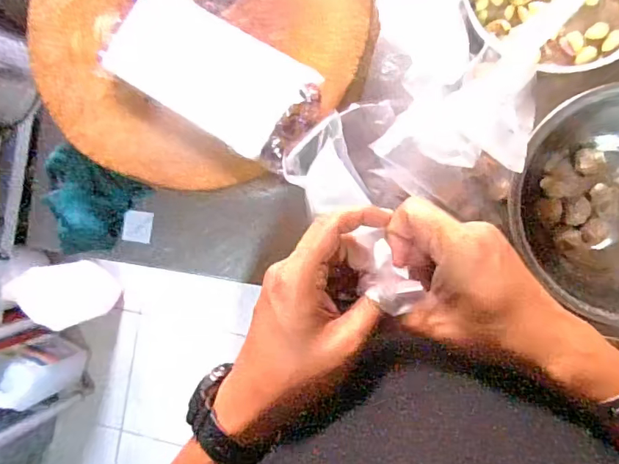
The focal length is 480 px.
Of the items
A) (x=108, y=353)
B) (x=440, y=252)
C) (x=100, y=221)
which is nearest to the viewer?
(x=440, y=252)

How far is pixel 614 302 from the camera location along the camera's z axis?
482 mm

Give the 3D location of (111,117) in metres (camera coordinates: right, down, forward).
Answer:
(-0.221, -0.131, 0.565)

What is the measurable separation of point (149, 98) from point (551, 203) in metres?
0.469

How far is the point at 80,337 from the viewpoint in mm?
1555

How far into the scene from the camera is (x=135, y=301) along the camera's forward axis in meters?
1.610

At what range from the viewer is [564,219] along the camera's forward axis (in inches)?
20.52

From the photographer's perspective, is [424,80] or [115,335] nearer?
[424,80]

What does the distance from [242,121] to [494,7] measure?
31.6 centimetres

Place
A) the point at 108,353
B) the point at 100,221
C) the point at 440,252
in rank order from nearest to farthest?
the point at 440,252 < the point at 100,221 < the point at 108,353

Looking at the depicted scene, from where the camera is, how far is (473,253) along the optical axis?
0.949ft

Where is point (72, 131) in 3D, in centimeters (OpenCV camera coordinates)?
(-26.5, -11.5, 56.7)

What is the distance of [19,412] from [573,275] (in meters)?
1.478

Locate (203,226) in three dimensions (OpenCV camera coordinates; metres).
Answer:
(-0.142, -0.009, 0.678)

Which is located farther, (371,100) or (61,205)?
(61,205)

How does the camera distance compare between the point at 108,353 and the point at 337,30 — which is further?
the point at 108,353

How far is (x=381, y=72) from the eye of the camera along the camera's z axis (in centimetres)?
51.9

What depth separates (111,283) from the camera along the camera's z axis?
5.376 feet

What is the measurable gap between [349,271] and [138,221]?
40.6 centimetres

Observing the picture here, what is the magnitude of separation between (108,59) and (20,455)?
4.456 ft

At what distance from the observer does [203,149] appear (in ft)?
1.750

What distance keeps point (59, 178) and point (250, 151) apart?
1.009ft

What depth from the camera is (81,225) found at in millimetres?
673
